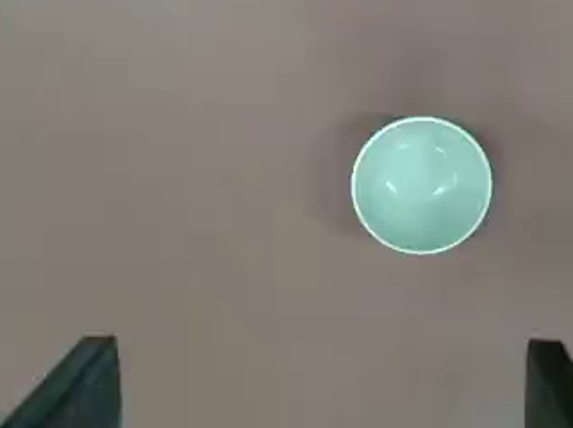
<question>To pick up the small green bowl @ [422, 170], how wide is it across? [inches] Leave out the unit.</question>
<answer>4.8</answer>
